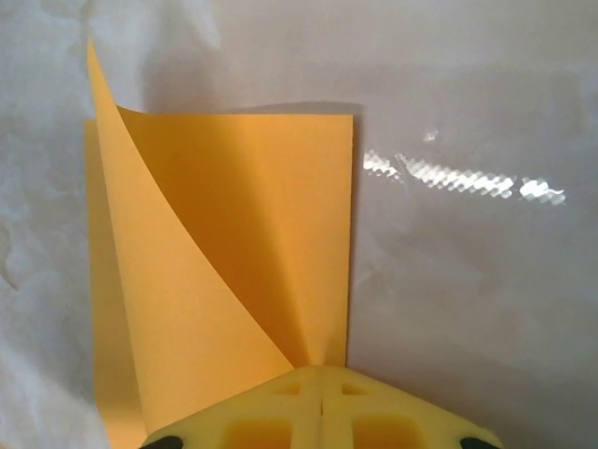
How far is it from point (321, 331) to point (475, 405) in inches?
1.28

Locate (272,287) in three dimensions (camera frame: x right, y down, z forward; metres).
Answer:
(-0.006, 0.014, 0.098)

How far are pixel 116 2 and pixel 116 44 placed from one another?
0.011m

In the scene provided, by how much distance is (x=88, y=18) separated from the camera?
0.426 feet

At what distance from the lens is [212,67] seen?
0.342 ft

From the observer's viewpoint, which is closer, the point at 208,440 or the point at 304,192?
the point at 208,440

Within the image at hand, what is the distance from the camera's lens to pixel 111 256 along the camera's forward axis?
13.7cm

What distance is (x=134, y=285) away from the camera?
117 millimetres

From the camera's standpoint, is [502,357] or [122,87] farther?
[122,87]

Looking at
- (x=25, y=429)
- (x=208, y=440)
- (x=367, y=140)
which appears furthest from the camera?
(x=25, y=429)

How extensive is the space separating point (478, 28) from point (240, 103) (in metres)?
0.052

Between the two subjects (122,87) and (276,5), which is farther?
(122,87)

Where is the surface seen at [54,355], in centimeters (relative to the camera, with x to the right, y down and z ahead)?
(-8.9, 4.8, 16.6)

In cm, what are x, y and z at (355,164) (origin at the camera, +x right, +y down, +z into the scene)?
(1.1, -1.2, 8.6)

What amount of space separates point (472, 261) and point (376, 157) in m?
0.026

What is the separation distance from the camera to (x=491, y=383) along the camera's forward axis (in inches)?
3.00

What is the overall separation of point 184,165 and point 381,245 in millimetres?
52

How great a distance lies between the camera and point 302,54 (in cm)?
9.0

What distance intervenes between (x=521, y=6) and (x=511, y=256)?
40 mm

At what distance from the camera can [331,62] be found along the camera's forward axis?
8.6cm

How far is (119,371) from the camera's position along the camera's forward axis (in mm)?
141

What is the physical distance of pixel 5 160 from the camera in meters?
0.170

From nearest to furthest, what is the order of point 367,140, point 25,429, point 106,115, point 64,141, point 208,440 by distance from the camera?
point 208,440 → point 367,140 → point 106,115 → point 64,141 → point 25,429
